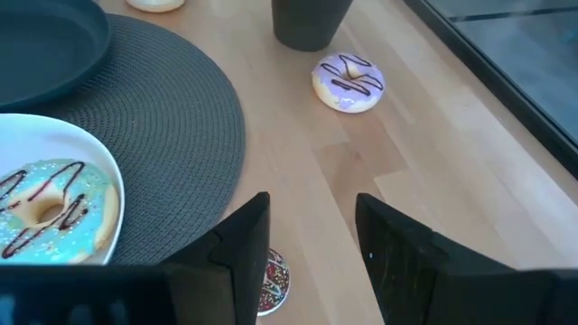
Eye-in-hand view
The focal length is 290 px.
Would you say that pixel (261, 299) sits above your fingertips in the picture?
No.
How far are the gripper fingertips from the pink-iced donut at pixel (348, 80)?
9.7 inches.
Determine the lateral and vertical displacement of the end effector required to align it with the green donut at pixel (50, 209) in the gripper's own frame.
Left by 7.2 inches / down by 2.0 inches.
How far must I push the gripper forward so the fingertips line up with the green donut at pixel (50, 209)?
3.5 inches.
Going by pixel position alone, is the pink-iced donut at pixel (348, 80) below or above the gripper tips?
Above.
